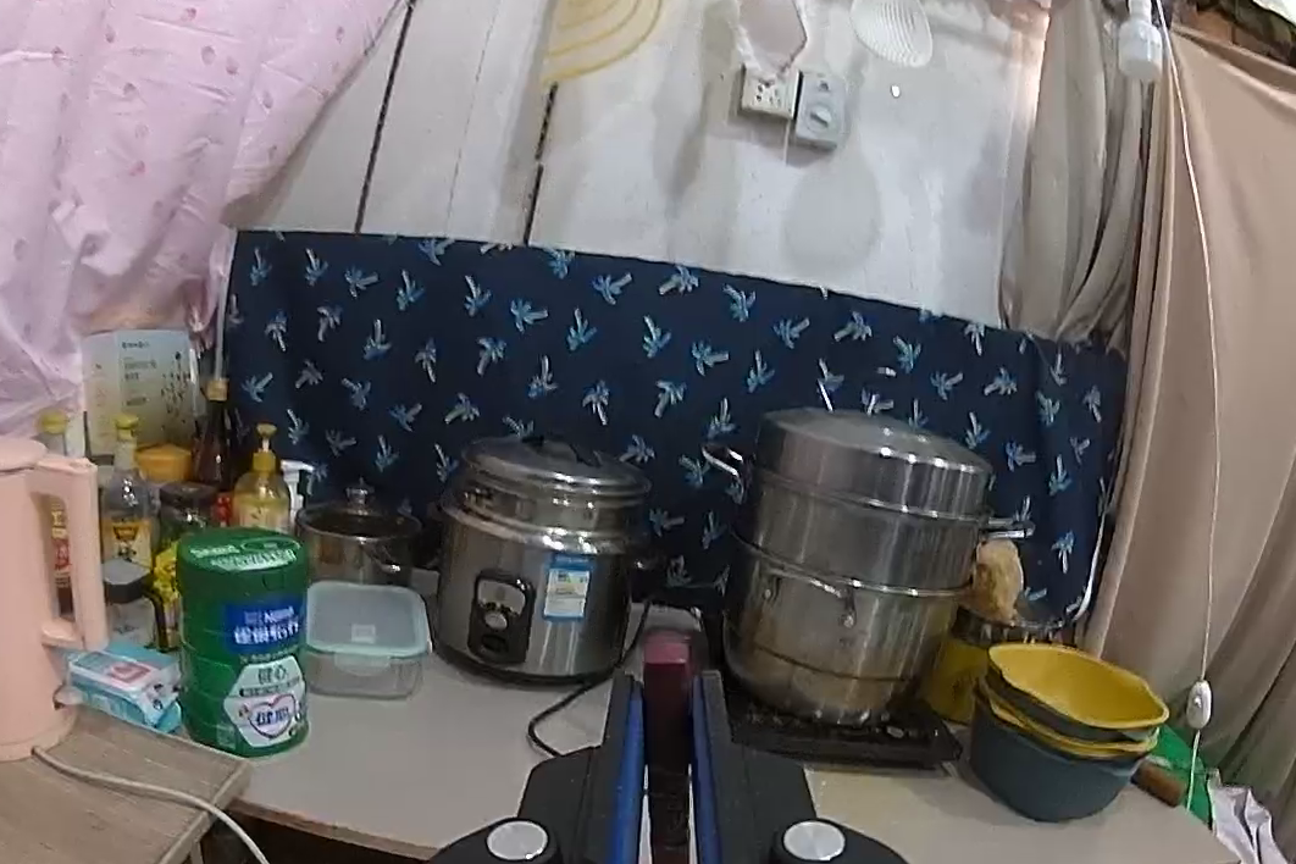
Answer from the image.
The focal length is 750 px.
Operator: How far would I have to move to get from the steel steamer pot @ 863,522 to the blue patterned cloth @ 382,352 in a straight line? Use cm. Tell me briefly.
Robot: Best guess: 73.5 centimeters.
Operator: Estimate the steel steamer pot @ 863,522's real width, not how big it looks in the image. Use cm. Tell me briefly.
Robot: Just about 26.9 centimeters.
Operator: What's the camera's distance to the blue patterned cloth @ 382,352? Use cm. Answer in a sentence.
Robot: Its depth is about 104.8 centimeters.
